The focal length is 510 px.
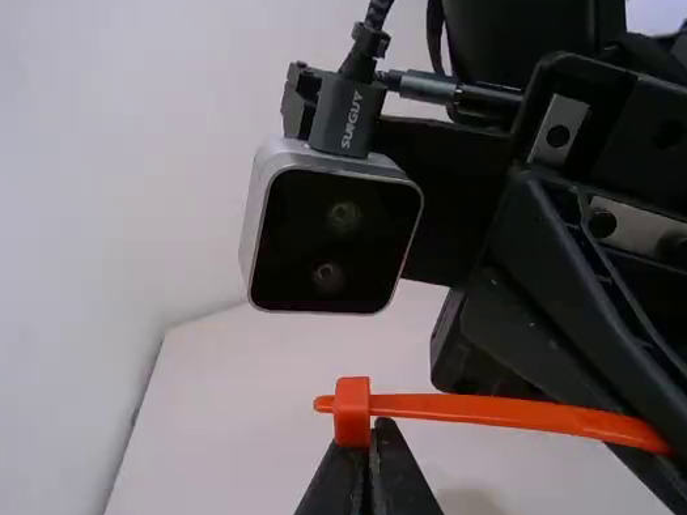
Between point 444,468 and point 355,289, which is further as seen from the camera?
point 444,468

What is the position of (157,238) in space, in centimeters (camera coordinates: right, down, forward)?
(-32.7, -3.3, 91.4)

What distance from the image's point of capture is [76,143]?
2.740 feet

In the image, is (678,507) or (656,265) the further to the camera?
(656,265)

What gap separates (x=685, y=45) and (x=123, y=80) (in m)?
0.791

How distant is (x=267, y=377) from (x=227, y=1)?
0.568 meters

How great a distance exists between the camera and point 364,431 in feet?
0.275

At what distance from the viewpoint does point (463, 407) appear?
80 millimetres

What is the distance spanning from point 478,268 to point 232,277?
0.864m

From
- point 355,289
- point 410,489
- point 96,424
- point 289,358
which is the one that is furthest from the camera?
point 289,358

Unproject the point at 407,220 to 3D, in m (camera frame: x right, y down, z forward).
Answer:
(0.017, -0.010, 0.136)

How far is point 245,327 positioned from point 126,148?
355 millimetres

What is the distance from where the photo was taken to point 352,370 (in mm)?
690

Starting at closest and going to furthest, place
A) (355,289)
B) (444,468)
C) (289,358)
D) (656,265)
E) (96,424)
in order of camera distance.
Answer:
(656,265), (355,289), (444,468), (96,424), (289,358)

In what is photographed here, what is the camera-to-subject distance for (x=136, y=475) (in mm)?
627

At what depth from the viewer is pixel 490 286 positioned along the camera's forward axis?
12.6 centimetres

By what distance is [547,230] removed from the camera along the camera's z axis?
0.354 ft

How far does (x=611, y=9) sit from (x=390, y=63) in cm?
69.2

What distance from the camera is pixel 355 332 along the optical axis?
0.773 m

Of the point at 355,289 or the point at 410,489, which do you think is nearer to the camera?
the point at 410,489

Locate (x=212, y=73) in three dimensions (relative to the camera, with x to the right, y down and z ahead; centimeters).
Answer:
(-20.7, -29.2, 82.2)

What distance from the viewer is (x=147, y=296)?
3.120 ft

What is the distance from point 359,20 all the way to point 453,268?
0.760m
